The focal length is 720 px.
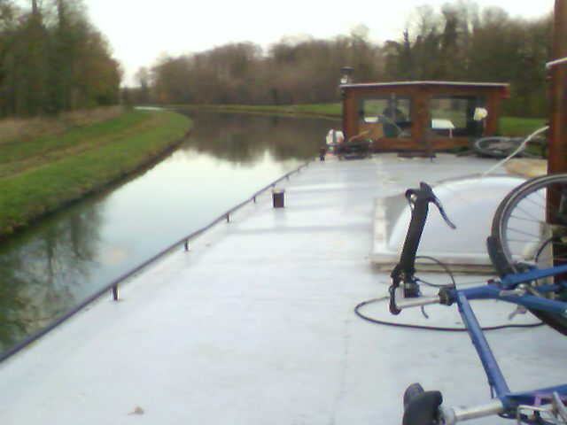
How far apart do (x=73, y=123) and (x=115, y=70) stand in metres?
17.0

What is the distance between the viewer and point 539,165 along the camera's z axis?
21.8 ft

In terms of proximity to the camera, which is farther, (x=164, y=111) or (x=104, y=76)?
(x=164, y=111)

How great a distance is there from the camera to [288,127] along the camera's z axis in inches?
1842

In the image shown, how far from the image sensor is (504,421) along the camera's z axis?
8.65ft

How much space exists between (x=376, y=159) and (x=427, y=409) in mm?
10544

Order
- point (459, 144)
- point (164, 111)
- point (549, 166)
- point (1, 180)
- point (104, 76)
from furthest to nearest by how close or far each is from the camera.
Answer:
point (164, 111)
point (104, 76)
point (1, 180)
point (459, 144)
point (549, 166)

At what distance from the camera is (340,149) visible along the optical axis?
44.2 ft

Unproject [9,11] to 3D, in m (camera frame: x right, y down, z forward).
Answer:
(-11.89, -8.70, 31.16)

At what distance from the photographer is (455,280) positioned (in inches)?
174

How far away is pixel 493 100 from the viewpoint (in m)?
13.5

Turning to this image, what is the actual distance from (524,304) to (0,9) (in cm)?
3223

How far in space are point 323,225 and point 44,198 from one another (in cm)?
948

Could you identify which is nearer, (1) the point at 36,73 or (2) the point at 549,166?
(2) the point at 549,166

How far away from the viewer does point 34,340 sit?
383 centimetres

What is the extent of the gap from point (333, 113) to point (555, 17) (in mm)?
56385

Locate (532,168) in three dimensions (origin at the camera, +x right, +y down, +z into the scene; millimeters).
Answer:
(2203, -389, 6367)

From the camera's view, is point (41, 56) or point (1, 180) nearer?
point (1, 180)

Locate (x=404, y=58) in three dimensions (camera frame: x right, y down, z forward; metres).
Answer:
(7.13, -9.07, 42.38)

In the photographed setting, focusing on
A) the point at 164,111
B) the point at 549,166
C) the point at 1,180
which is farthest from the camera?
the point at 164,111

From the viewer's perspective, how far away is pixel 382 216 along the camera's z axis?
235 inches

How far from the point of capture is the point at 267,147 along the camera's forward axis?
101 ft

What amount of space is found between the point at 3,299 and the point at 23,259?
2.23 metres
